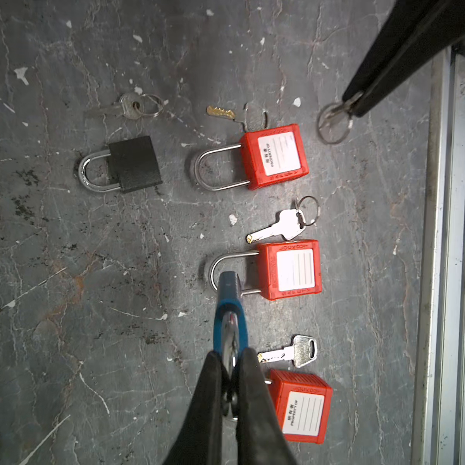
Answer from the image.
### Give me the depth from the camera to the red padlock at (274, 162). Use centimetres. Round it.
Around 20cm

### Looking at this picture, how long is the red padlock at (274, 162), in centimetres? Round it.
Around 9cm

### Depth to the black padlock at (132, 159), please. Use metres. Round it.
Around 0.18m

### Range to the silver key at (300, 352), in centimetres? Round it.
Around 21cm

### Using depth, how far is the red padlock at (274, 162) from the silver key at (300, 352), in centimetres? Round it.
Around 14cm

